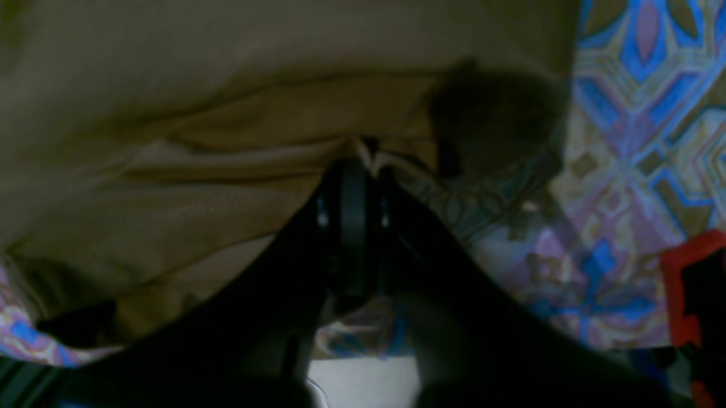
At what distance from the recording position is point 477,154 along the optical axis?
0.361 feet

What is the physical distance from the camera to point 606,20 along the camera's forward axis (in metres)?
0.09

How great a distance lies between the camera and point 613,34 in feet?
0.31

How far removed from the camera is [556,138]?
4.26 inches
